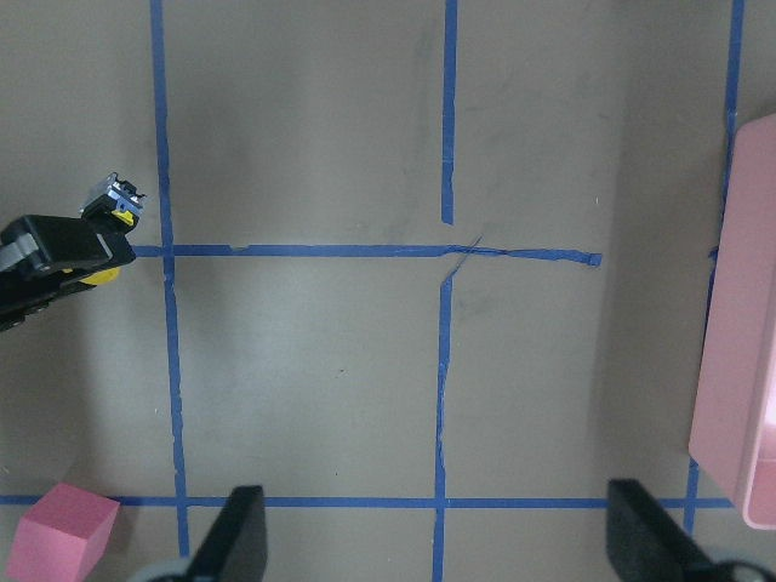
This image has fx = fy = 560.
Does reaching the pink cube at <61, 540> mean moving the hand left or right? Left.
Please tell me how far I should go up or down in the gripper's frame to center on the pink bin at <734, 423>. Down 7.4 centimetres.
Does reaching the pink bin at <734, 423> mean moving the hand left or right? Right.
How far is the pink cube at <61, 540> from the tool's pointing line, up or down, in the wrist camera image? Down 17.8 centimetres.
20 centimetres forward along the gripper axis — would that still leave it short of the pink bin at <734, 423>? Yes.
